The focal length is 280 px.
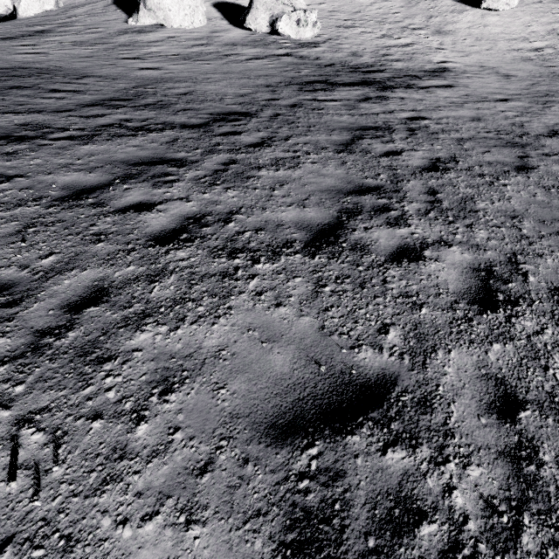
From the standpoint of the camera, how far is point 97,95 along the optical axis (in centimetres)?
970

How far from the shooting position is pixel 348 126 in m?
8.32

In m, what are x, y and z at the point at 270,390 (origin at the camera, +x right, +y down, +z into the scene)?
(-0.08, 0.95, 2.38)

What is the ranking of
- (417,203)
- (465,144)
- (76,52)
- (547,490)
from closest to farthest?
(547,490), (417,203), (465,144), (76,52)

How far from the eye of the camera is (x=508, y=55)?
2169cm

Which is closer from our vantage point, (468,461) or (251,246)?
(468,461)

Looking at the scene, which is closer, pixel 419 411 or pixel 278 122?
pixel 419 411

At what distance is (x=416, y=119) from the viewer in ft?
30.1

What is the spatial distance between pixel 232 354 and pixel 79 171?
16.8 feet

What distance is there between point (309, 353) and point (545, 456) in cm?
192

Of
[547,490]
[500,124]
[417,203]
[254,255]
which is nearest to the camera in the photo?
[547,490]

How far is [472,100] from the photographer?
11453mm

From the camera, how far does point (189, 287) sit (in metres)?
3.20

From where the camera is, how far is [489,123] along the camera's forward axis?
9102 millimetres

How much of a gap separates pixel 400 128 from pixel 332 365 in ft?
27.6

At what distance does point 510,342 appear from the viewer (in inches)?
113

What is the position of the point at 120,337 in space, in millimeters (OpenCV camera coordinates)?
(-1519, 556, 2678)

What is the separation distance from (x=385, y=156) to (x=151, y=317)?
6338 millimetres

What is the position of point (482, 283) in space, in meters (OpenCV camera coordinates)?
(2.56, 0.05, 3.52)

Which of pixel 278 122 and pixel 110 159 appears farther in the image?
pixel 278 122

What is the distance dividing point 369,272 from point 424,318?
2.75ft

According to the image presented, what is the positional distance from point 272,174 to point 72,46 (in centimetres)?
2031

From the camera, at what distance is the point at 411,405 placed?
7.70 feet
